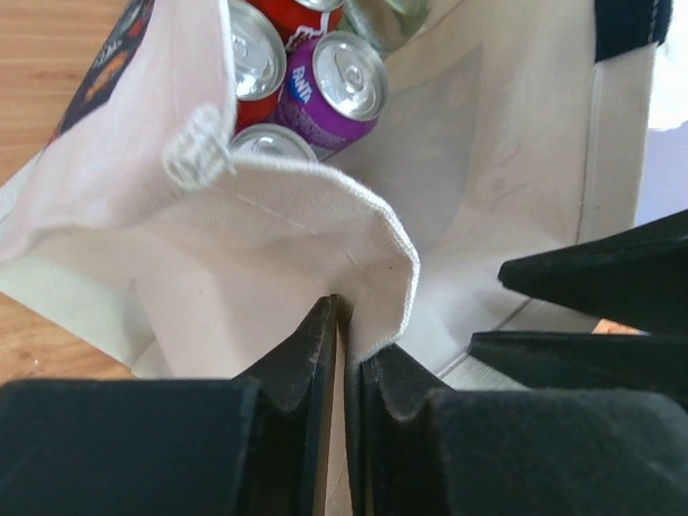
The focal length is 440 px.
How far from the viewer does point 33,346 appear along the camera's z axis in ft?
0.824

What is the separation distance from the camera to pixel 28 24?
0.895ft

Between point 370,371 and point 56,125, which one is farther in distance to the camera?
point 56,125

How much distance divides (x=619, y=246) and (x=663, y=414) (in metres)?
0.122

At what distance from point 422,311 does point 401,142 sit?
0.602ft

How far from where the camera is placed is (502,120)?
9.67 inches

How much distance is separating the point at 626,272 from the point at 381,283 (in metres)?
0.085

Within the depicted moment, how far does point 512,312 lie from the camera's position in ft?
0.556

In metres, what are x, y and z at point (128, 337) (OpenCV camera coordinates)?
(-0.132, 0.049, 0.269)

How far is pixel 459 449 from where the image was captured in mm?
31

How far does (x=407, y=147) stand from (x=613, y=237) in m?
0.192

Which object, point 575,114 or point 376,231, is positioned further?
point 575,114

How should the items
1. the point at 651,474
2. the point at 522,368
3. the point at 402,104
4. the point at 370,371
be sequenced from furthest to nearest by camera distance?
the point at 402,104 > the point at 522,368 > the point at 370,371 > the point at 651,474

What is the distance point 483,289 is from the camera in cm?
18.1

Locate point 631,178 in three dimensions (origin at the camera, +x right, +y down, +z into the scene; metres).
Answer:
(0.119, -0.033, 0.179)

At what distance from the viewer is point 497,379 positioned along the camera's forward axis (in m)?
0.149

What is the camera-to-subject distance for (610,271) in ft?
0.462
